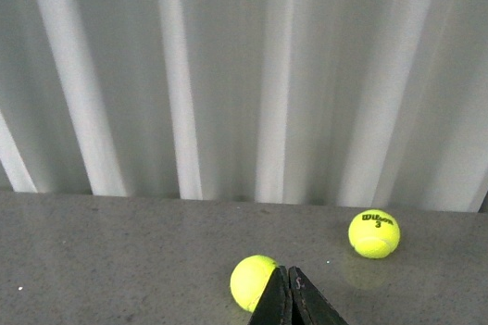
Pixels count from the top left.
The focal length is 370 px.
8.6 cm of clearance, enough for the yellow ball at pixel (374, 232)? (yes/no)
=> Yes
